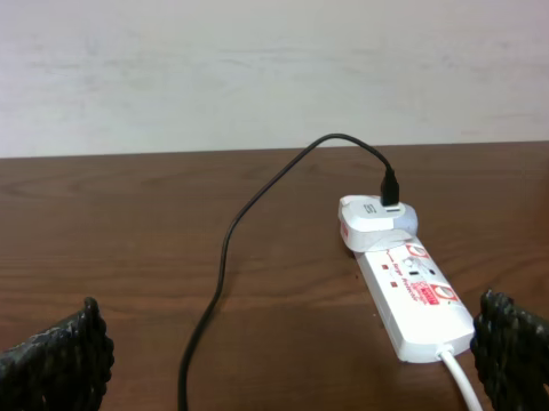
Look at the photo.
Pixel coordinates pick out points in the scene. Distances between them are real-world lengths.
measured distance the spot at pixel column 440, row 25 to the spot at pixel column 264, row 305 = 49 cm
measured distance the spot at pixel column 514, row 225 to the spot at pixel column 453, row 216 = 7 cm
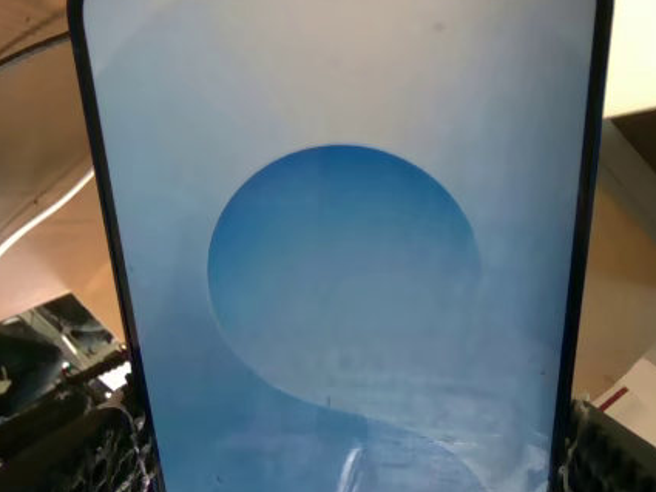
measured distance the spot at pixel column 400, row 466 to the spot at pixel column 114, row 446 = 5 cm
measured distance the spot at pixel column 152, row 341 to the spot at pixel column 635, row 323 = 94 cm
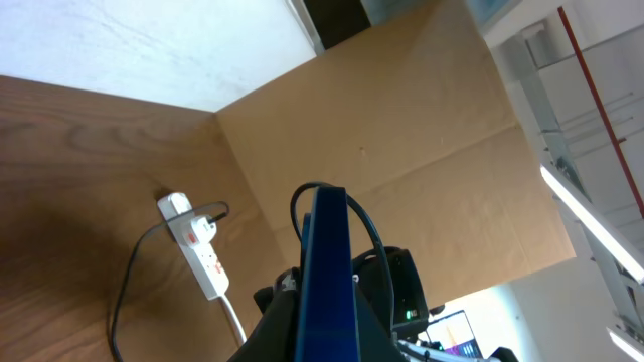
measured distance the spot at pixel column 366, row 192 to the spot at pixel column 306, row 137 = 24 cm
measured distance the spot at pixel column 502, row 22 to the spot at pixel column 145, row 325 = 273 cm
